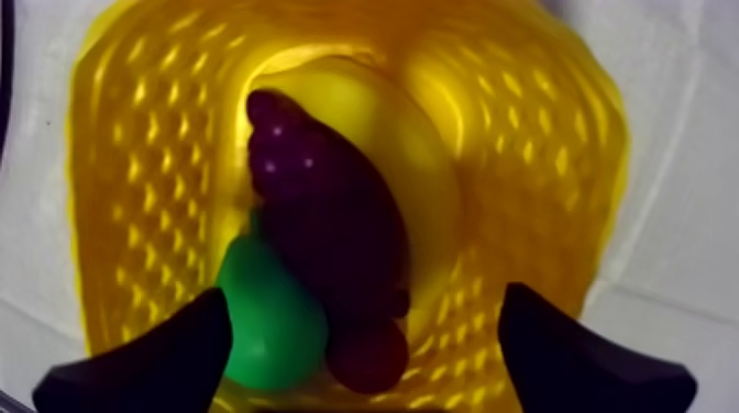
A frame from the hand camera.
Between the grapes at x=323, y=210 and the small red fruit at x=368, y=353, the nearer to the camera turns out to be the grapes.
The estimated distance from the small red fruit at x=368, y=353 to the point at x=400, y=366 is 2.0 centimetres.
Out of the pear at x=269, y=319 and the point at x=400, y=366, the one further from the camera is the point at x=400, y=366.
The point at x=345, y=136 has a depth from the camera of 18.9 centimetres.
